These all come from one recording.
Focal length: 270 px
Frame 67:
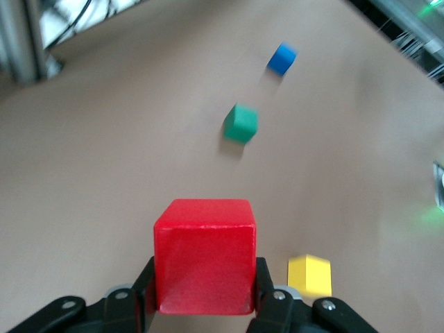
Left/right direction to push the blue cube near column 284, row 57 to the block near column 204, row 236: left.
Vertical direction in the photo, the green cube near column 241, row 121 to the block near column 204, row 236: down.
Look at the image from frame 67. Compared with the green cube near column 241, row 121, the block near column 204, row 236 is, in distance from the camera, closer.
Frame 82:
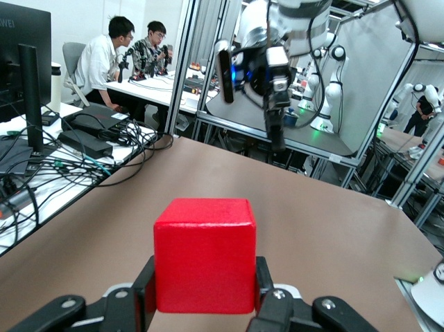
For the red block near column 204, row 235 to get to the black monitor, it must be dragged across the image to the left.
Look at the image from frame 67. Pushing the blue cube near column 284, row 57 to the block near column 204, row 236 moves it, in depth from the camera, closer
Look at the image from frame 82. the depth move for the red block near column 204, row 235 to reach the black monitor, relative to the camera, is farther
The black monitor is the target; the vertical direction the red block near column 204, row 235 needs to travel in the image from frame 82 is up.
